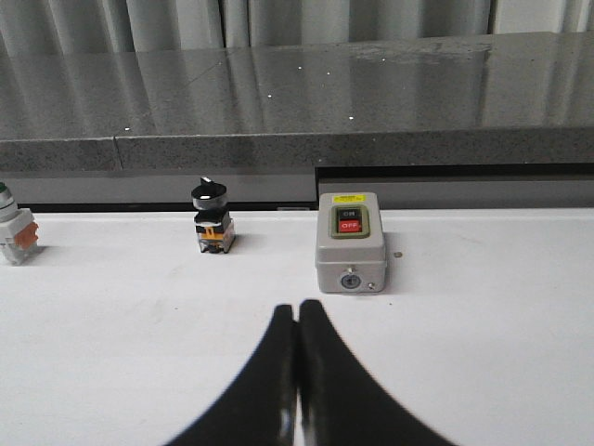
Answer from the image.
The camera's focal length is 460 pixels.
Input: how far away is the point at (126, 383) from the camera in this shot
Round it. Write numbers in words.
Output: thirty-three centimetres
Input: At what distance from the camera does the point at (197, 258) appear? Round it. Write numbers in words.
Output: forty-six centimetres
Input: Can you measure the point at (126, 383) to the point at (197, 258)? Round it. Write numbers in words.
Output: fifteen centimetres
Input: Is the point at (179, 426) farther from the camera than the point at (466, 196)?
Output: no
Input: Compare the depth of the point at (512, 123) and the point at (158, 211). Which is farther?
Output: the point at (158, 211)
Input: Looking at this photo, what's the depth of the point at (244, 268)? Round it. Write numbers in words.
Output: forty-four centimetres
